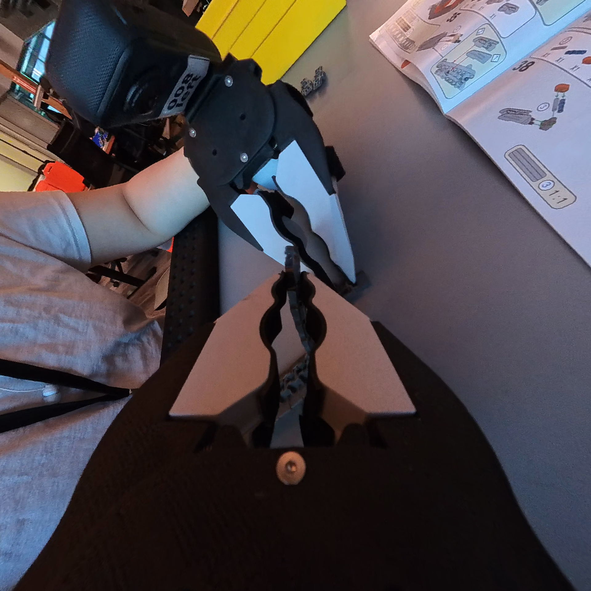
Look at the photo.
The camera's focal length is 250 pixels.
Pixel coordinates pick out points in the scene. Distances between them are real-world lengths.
Input: how far between the point at (x=144, y=145) and the point at (x=430, y=85)
Output: Around 327.7 centimetres.
Input: Depth-wise, which is further back, the point at (x=271, y=238) or the point at (x=137, y=282)?
Output: The point at (x=137, y=282).
Input: Who's farther from the camera here, the point at (x=158, y=66) or the point at (x=430, y=85)?
Output: The point at (x=430, y=85).
Input: I'm wondering how far the point at (x=137, y=282) is from the point at (x=271, y=238).
Output: Around 267.0 centimetres.
Input: How far back from the lens is the point at (x=158, y=26)?
Output: Around 10.7 centimetres.
Input: farther from camera: the point at (x=144, y=145) than the point at (x=59, y=457)?
Output: Yes.
